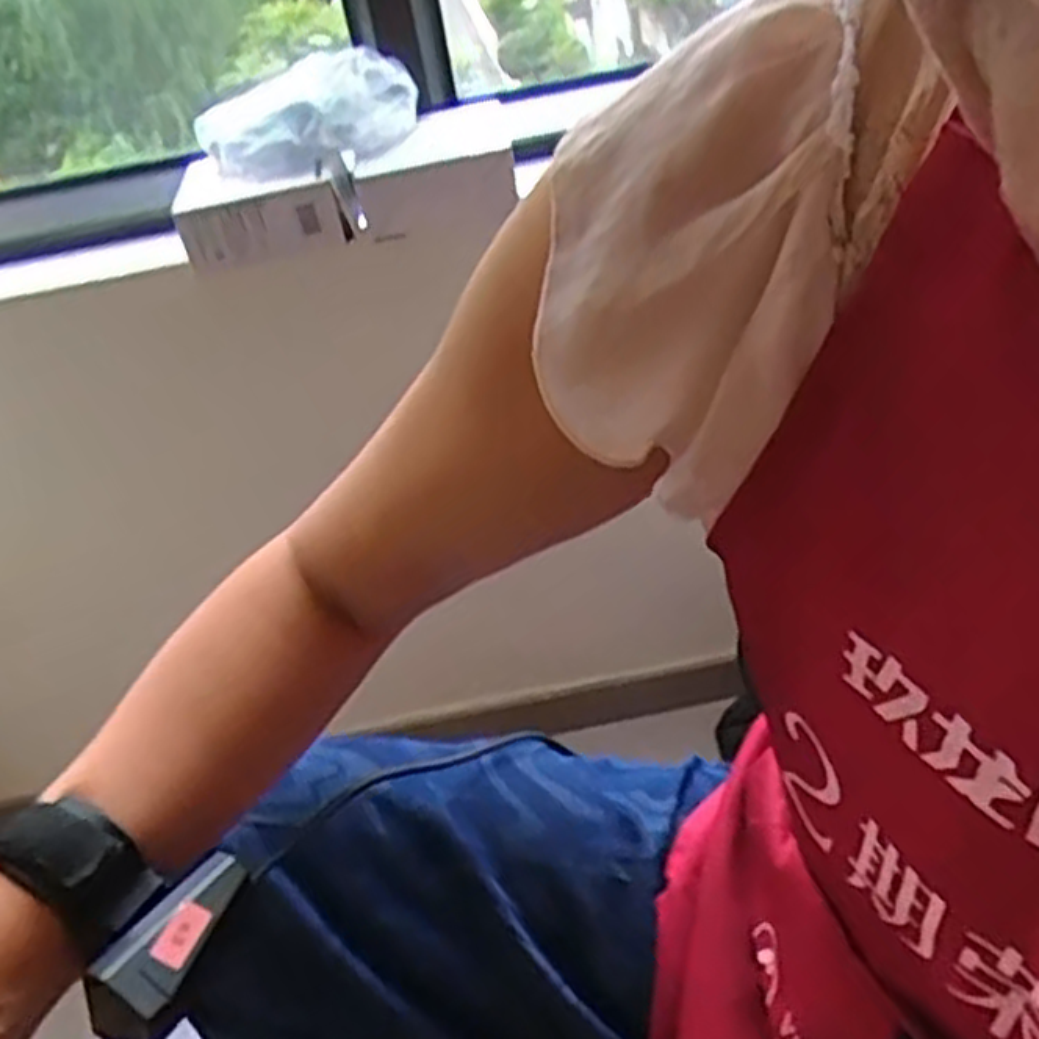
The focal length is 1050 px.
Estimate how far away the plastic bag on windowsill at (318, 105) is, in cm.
85.8
